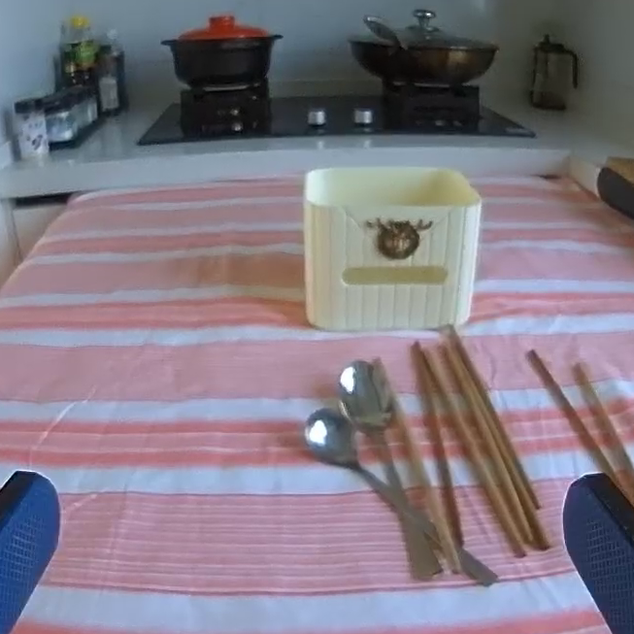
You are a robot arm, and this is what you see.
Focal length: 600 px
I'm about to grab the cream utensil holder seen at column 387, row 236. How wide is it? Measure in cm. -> Something like 15.7 centimetres.
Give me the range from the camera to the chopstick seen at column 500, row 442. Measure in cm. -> Its depth is about 42.2 centimetres.
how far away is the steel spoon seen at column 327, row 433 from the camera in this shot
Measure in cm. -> Somewhere near 41.2 centimetres.
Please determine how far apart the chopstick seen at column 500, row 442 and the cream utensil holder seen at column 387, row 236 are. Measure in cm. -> They're about 20.4 centimetres apart.
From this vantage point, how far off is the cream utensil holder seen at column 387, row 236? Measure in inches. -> The camera is 20.6 inches from the cream utensil holder seen at column 387, row 236.
